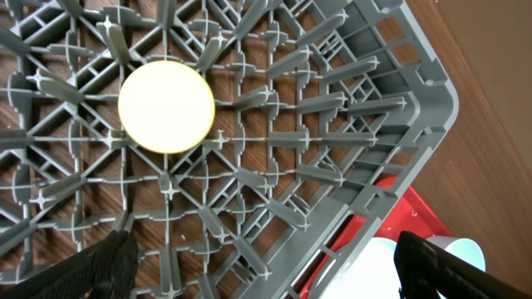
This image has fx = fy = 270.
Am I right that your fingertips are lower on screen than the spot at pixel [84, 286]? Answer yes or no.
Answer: No.
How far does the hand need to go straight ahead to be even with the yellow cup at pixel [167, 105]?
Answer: Around 8.8 cm.
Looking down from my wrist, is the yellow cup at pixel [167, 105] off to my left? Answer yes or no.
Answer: Yes.
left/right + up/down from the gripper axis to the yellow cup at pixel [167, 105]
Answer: Left 5.9 cm, then up 2.5 cm.
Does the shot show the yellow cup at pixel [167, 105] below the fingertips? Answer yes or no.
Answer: No.
